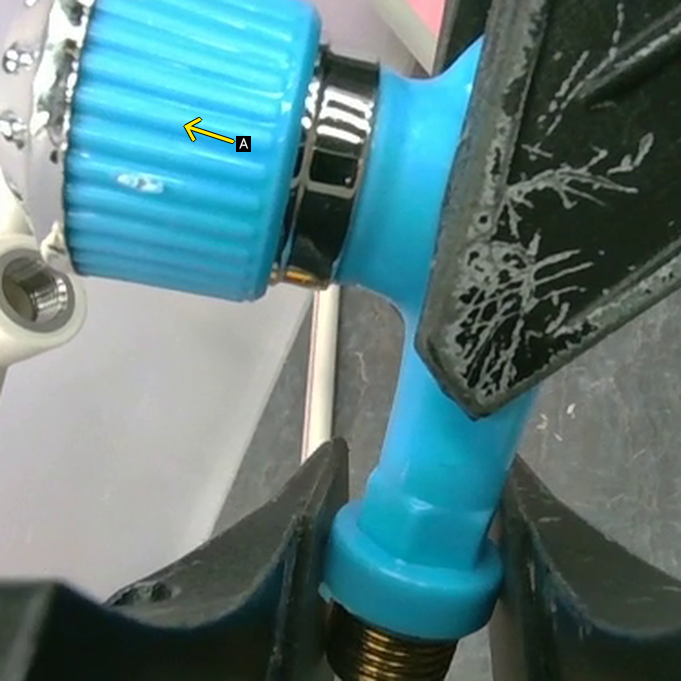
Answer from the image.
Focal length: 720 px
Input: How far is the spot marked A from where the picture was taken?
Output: 0.070 m
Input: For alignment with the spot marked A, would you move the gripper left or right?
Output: Left
